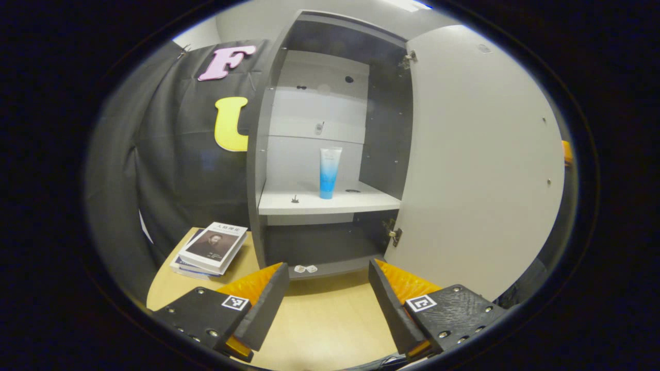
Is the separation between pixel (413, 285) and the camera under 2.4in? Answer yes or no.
no
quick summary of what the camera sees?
An open cabinet with a blue and white tube on its shelf stands on a light wood table, with books to the left, letters on a dark curtain and two gripper fingers in front.
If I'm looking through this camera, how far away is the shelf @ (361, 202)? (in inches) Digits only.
15.9
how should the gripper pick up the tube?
Gently around the middle, without squeezing hard
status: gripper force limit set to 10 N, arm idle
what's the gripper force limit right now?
10 N
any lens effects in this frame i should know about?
Strong fisheye distortion, black corners
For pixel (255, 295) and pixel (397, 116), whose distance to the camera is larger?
pixel (397, 116)
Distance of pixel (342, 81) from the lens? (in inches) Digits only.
21.5
